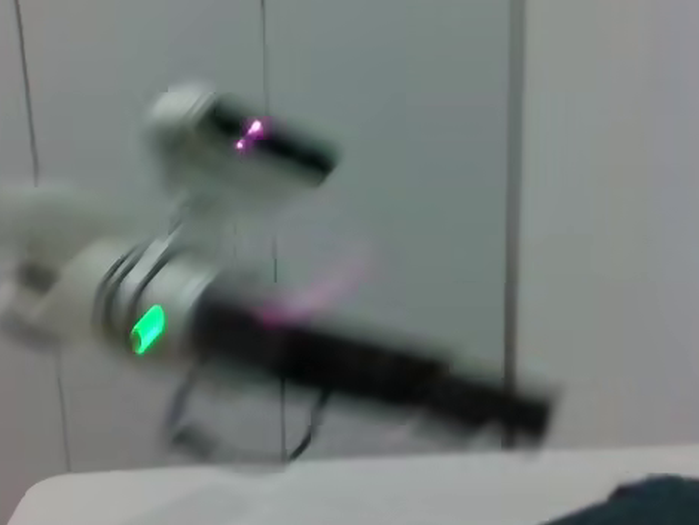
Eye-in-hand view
[request] From this vantage point, how far off is the surface at (374,476), in centimetres? No need to be exact.
[reply] 71 cm
[request] Measure the straight-line distance from the surface at (568,504) to the surface at (360,495). Give it in centimetres. No need to be exact.
[reply] 15 cm
[request] the surface at (568,504) further than 86 cm from cam
[reply] nope
[request] Estimate how far from the lens the surface at (283,488) is. Give it in centimetres. No need to be exact.
[reply] 69 cm
[request] Say the depth of the surface at (208,510). Give it in centimetres. No need to be exact.
[reply] 66 cm
[request] Depth estimate for the surface at (360,495), please. Give it in centimetres. No need to be exact.
[reply] 68 cm
[request] Judging from the image, how far is the surface at (374,476) from the surface at (118,484), in centimetres? No need to be exact.
[reply] 20 cm
[request] Report the depth value at the surface at (313,512). Give it in centimetres. No need to be exact.
[reply] 66 cm
